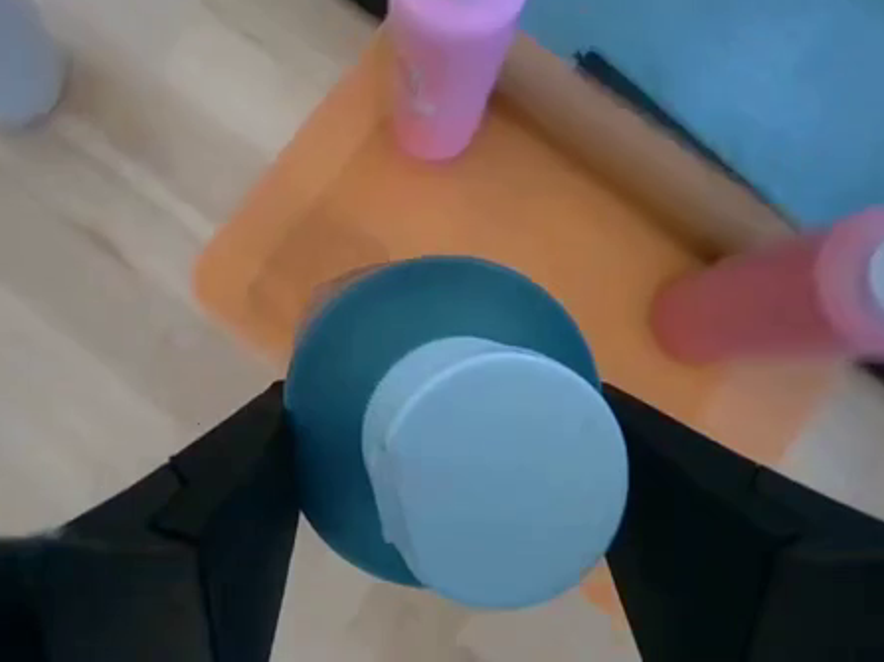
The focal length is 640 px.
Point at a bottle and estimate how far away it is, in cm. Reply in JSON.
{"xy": [867, 289], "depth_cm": 19.9}
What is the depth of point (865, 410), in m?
0.34
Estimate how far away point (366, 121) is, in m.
0.34
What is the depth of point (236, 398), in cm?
33.6
